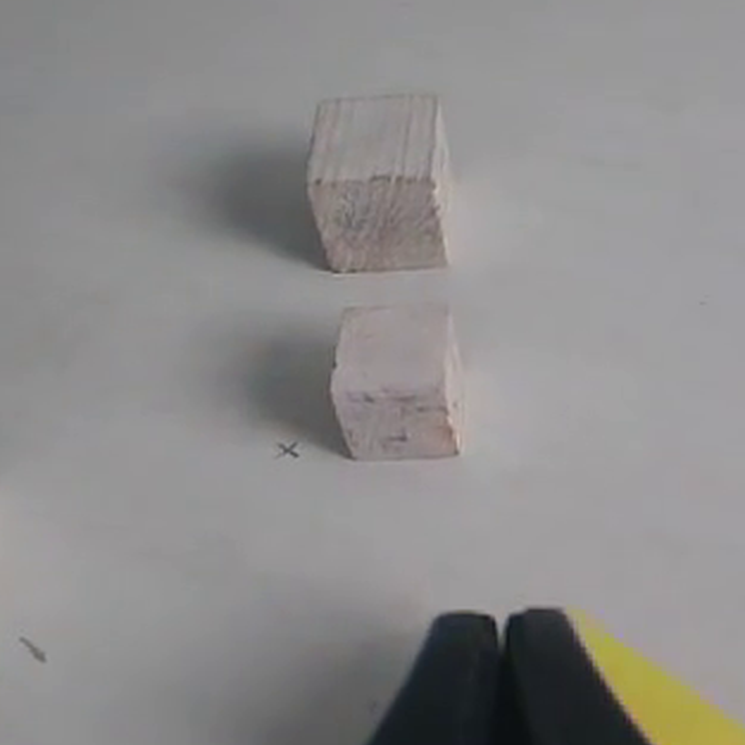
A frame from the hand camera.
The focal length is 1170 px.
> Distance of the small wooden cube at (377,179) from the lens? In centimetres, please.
43.8
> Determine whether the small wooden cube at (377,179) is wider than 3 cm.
Yes
